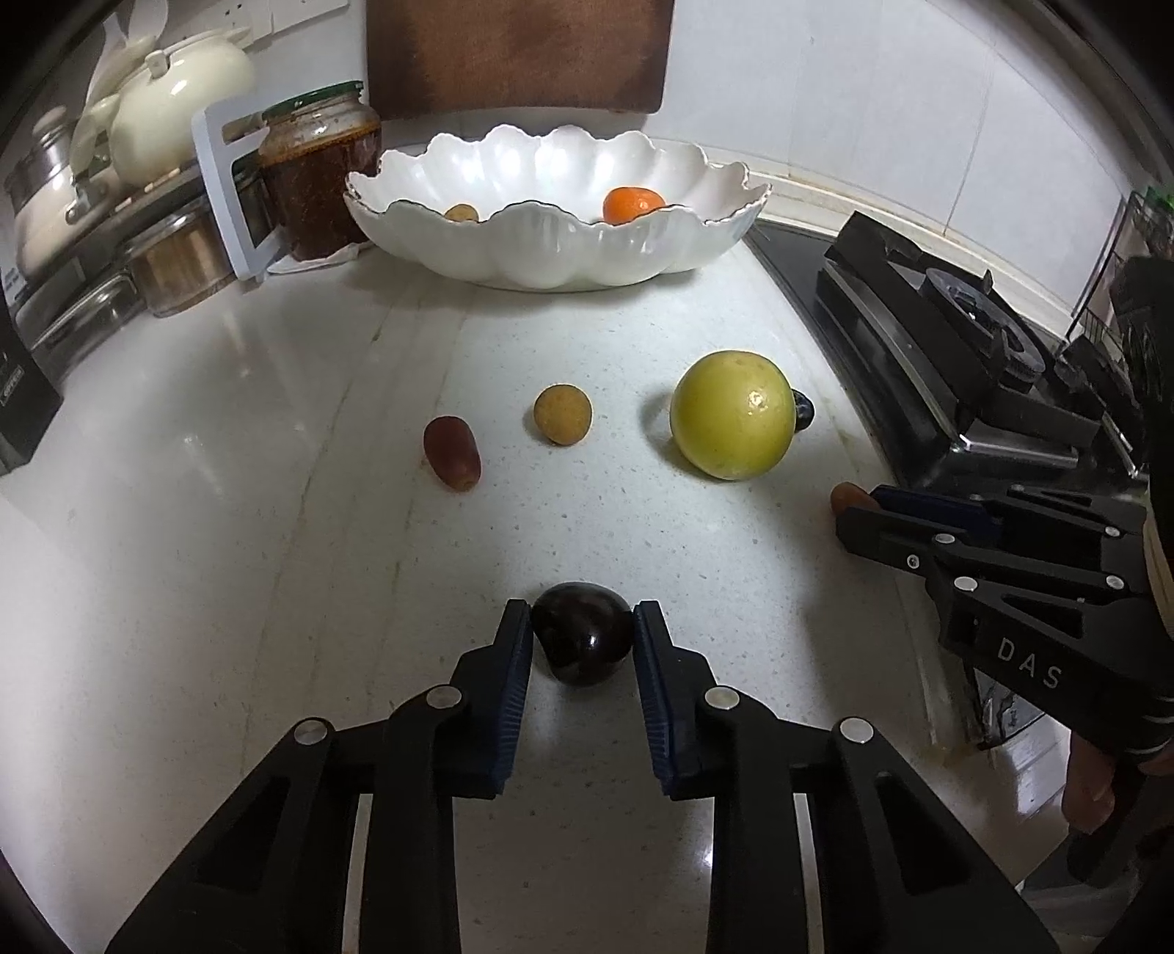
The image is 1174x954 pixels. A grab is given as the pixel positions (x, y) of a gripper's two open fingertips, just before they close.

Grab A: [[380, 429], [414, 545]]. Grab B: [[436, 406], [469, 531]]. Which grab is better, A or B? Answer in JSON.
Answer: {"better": "B", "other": "misses"}

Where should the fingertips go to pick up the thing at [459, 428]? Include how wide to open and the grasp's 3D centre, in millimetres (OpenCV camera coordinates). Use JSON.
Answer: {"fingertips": [[402, 474], [506, 447]], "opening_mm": 41, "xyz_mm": [-48, -14, 166]}

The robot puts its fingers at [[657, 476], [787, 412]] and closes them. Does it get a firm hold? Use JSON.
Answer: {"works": true}

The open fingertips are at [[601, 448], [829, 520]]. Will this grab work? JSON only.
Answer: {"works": false, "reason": "slips"}

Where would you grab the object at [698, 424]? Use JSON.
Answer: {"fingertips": [[616, 406], [827, 466]]}

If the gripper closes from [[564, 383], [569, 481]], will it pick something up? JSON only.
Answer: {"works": true}

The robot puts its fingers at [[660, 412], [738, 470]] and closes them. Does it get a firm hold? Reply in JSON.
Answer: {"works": false, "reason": "misses"}

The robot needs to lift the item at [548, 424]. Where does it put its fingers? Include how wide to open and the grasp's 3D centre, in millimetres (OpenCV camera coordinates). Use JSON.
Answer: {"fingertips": [[531, 400], [598, 457]], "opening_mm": 41, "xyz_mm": [-7, -28, 175]}

